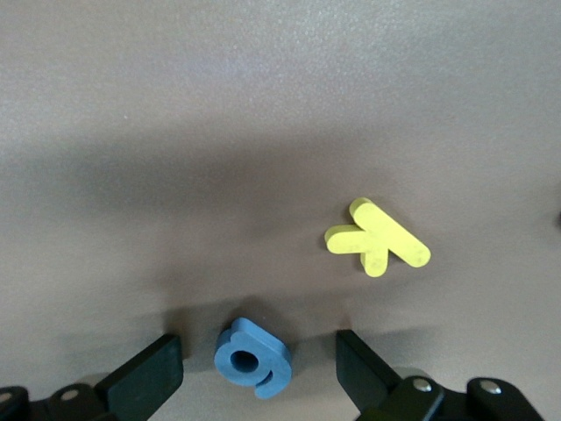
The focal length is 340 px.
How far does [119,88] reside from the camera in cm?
10.6

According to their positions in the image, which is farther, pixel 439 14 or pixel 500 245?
pixel 500 245

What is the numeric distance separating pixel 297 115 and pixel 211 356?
0.101 m

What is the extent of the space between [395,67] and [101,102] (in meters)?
0.094

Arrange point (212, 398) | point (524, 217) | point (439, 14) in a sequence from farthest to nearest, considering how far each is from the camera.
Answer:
point (212, 398)
point (524, 217)
point (439, 14)

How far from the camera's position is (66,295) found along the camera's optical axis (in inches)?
5.07

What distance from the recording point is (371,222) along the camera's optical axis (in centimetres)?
11.4

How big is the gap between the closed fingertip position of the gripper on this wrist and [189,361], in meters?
0.037

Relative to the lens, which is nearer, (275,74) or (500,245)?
(275,74)

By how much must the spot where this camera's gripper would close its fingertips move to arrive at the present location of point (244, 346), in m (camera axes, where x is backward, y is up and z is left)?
(0.036, 0.009, 0.004)

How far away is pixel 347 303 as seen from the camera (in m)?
0.132

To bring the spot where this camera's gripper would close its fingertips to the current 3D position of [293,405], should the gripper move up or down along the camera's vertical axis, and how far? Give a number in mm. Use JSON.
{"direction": "down", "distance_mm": 26}

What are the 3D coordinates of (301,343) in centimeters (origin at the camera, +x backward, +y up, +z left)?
(-13.8, -5.3, -0.8)

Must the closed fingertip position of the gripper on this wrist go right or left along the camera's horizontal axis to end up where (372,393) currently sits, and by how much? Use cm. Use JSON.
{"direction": "right", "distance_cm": 3.8}

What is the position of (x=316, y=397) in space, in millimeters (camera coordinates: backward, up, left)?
(-148, -81, -15)

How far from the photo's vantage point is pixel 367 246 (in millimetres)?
117

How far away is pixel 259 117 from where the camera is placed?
0.110 meters

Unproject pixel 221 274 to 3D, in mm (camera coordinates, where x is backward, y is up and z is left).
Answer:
(-127, -24, 23)

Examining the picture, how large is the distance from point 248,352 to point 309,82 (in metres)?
0.105

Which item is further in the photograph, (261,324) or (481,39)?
(261,324)

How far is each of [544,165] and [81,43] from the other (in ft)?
0.514

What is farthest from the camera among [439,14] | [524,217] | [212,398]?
[212,398]

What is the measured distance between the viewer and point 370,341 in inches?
5.44

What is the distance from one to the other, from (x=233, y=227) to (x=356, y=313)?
0.059 metres

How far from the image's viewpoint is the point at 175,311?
0.132m

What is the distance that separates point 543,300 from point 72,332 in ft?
0.619

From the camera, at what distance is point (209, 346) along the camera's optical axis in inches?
5.40
